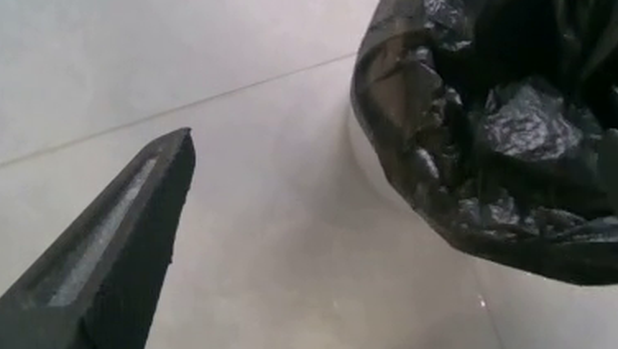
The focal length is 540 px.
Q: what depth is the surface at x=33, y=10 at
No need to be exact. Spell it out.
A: Forty-six centimetres.
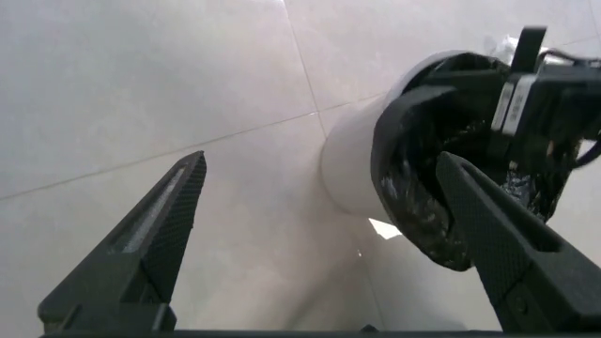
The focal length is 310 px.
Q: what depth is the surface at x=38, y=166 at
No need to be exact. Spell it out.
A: Forty-three centimetres.
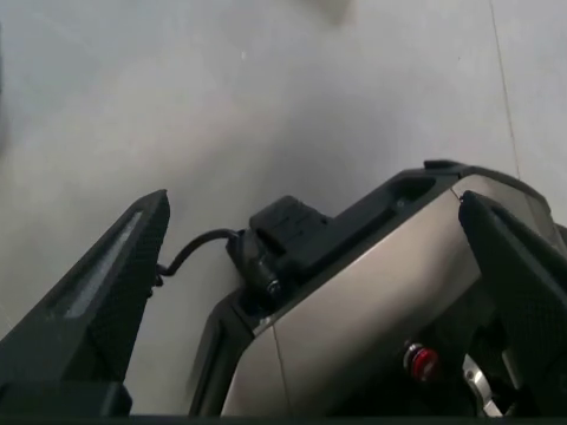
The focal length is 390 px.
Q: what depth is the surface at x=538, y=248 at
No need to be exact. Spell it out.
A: Thirteen centimetres.
